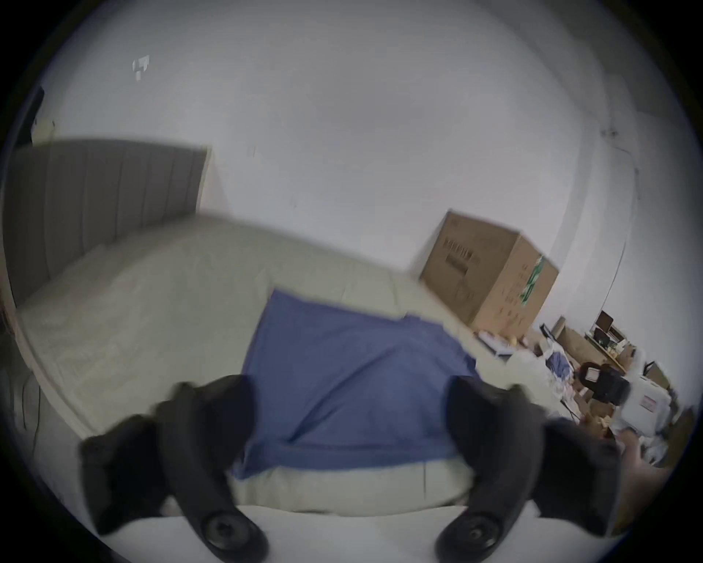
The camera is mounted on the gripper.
Operator: Determine the distance from the spot at <239, 198> to the spot at <389, 195>. [inches]
Robot: 34.9 in.
Operator: Can you measure the spot at <527, 364> to the spot at <393, 170> (inches)?
Robot: 47.0 in.
Operator: between the spot at <527, 364> and the spot at <487, 186> which is further from camera
Robot: The spot at <487, 186>.
Operator: Who's farther from the camera here, the spot at <389, 195> or the spot at <199, 352>?
Robot: The spot at <389, 195>.
Operator: I'm wondering how far the spot at <199, 352> is from the spot at <487, 186>. [inches]
Robot: 68.8 in.
Operator: Need depth of the spot at <516, 184> from the camera. [inches]
Robot: 47.5 in.
Operator: Say the depth of the spot at <239, 198>. [inches]
Robot: 40.8 in.
Operator: What's the z-distance of the spot at <393, 170> from the camera (inches)?
Robot: 43.2 in.
